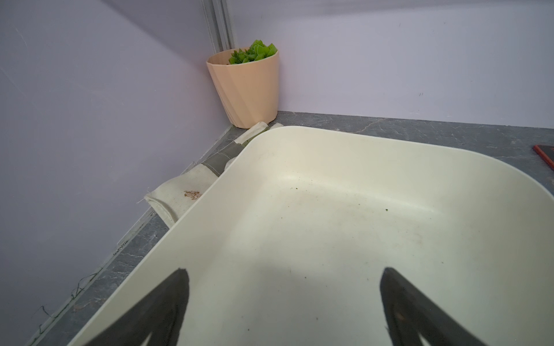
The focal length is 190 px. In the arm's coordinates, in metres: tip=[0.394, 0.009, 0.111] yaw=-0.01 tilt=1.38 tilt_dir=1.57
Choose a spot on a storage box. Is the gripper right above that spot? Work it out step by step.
Storage box: at (344, 167)
Spot straight below the gripper: (288, 340)
Error right in the image ≈ 0.078 m
Error up in the image ≈ 0.149 m
Image right, in the arm's axes = (cos(yaw), sin(yaw)) = (cos(-0.01), sin(-0.01)) = (1.000, -0.010)
Image up, in the arm's axes = (-sin(yaw), cos(yaw)) = (0.010, 1.000)
Move = error right * image right + error up * image up = 0.078 * (1.000, -0.010) + 0.149 * (0.010, 1.000) = (0.079, 0.148) m
Goal = tip + move = (0.394, 0.009) + (0.079, 0.148) = (0.473, 0.157) m
Distance to move = sqrt(0.079^2 + 0.148^2) = 0.168 m
Lined up (within 0.02 m)? 0.168 >= 0.02, so no
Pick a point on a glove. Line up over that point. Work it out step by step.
Glove: at (182, 201)
Spot straight below the gripper: (288, 340)
Error right in the image ≈ -0.135 m
Error up in the image ≈ 0.138 m
Image right, in the arm's axes = (cos(yaw), sin(yaw)) = (cos(-0.01), sin(-0.01)) = (1.000, -0.010)
Image up, in the arm's axes = (-sin(yaw), cos(yaw)) = (0.010, 1.000)
Move = error right * image right + error up * image up = -0.135 * (1.000, -0.010) + 0.138 * (0.010, 1.000) = (-0.134, 0.139) m
Goal = tip + move = (0.394, 0.009) + (-0.134, 0.139) = (0.260, 0.148) m
Distance to move = sqrt((-0.134)^2 + 0.139^2) = 0.193 m
Lined up before moving (within 0.02 m)? 0.193 >= 0.02, so no
